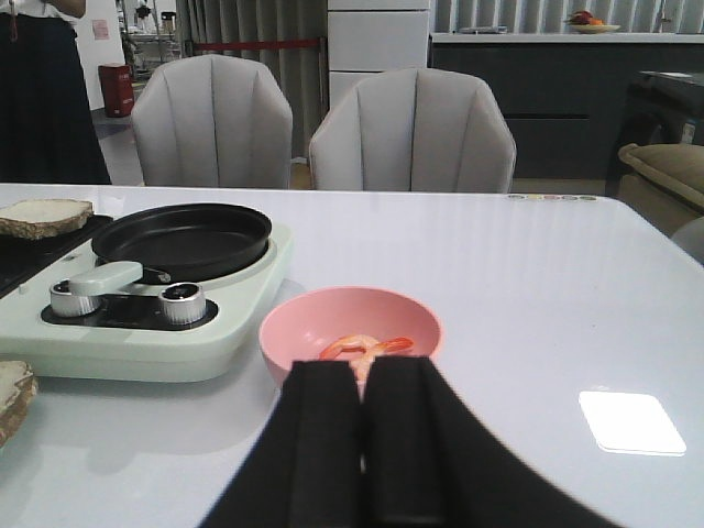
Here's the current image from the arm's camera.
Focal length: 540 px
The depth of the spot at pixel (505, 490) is 71 millimeters.
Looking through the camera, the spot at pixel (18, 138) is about 2093 millimeters away.
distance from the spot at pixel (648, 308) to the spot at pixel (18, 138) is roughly 2257 millimeters
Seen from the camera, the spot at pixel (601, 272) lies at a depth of 620 millimeters.
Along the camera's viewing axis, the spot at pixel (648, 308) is 544 millimeters out.
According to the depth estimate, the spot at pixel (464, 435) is 84 millimeters from the camera.
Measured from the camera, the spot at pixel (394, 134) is 1343 millimeters away.
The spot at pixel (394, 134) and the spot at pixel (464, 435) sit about 1302 millimeters from each other.
